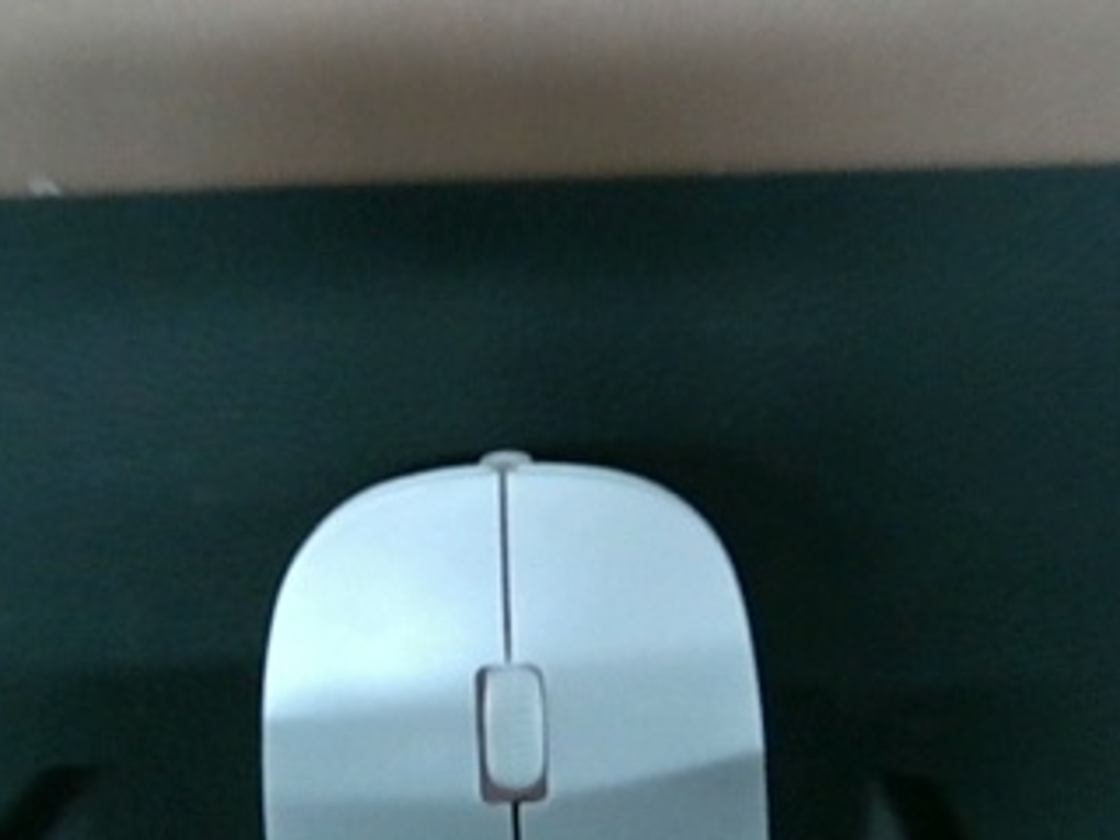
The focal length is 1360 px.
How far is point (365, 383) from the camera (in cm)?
16.0
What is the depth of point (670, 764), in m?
0.155
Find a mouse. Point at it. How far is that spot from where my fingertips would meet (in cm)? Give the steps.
Where the fingertips would meet: pixel (492, 811), depth ≈ 16.4 cm
Mouse: pixel (516, 792), depth ≈ 15.4 cm
Ahead = object depth - fingertip depth = 15.4 - 16.4 = -1.0 cm
Right of the fingertips ≈ 0.3 cm
Down from the fingertips ≈ -0.6 cm
Total distance = √(ahead² + right² + down²) = √((-1.0)² + 0.3² + (-0.6)²) = 1.2 cm
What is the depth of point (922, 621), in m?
0.170
